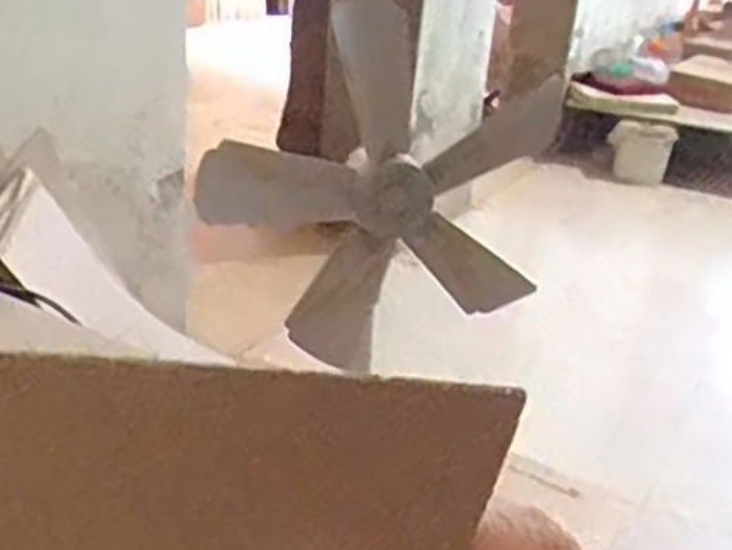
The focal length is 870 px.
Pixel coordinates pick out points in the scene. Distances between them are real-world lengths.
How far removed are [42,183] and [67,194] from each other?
0.045 m

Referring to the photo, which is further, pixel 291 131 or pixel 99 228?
pixel 291 131

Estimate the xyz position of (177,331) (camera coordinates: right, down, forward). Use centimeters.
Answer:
(-31.3, 9.4, 144.1)

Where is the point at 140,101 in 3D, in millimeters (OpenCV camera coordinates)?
(-328, -252, 1263)

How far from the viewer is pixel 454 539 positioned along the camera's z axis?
22.2 cm

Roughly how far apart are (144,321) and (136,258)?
99mm

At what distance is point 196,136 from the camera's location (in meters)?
2.813

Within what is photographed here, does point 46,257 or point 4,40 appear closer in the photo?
point 4,40

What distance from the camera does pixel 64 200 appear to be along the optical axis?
46.97 inches

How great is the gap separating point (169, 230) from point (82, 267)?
0.617 ft

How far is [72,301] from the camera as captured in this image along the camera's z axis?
1.236 meters

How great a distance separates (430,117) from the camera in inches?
84.09

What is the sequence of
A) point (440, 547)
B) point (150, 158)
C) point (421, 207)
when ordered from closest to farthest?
point (440, 547), point (421, 207), point (150, 158)

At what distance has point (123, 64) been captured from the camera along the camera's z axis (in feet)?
3.992

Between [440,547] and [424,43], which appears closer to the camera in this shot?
[440,547]

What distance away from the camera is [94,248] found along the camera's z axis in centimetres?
126.0

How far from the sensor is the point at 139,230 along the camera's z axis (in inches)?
52.94

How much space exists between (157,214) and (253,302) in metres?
0.355

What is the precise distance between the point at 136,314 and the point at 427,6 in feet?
3.701

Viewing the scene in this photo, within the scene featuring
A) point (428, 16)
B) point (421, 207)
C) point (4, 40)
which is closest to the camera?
point (421, 207)

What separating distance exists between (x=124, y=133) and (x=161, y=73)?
0.105 meters

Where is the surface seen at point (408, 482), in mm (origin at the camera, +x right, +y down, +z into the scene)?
(11, 52, 217)

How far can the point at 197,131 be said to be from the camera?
2.820 metres
